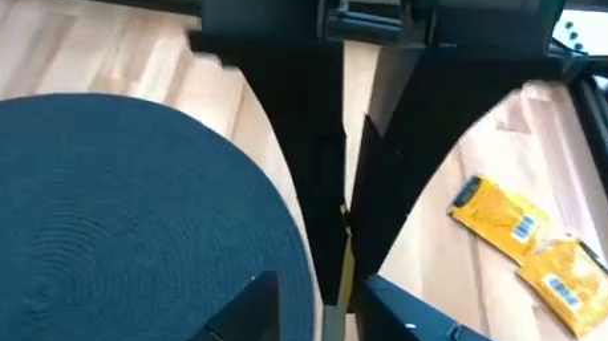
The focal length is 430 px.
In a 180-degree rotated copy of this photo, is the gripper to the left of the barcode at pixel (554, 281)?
no
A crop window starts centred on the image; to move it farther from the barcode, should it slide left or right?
left
